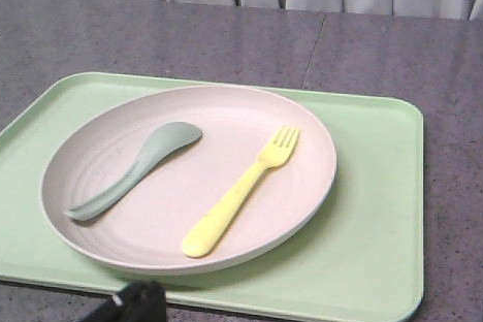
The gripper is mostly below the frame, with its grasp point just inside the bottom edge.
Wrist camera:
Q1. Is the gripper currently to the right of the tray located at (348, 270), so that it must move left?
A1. No.

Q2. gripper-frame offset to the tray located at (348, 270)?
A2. In the end effector's own frame, reaching the tray located at (348, 270) takes a move of 2.1 centimeters to the right, 11.5 centimeters down and 21.0 centimeters forward.

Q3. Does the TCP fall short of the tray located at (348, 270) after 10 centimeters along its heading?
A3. Yes.

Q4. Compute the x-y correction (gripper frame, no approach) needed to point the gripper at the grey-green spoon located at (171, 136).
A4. The gripper should go 13.0 centimeters to the left and 5.6 centimeters down.

